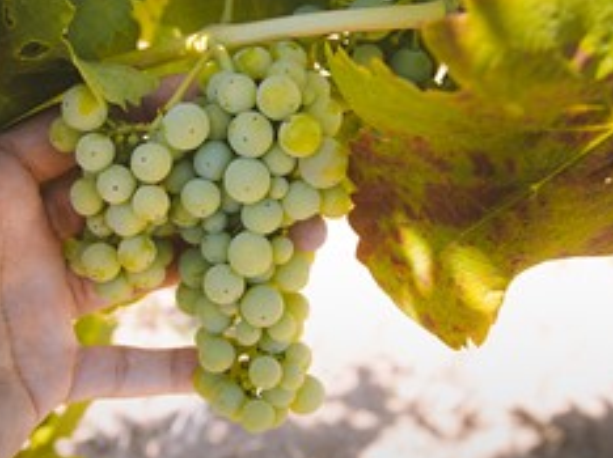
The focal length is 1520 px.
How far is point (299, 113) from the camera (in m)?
0.48
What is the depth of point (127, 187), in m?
0.48
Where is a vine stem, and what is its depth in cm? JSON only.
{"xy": [286, 30], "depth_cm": 45.6}
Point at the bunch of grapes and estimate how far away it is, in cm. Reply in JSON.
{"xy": [218, 215], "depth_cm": 49.8}
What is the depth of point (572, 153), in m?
0.44
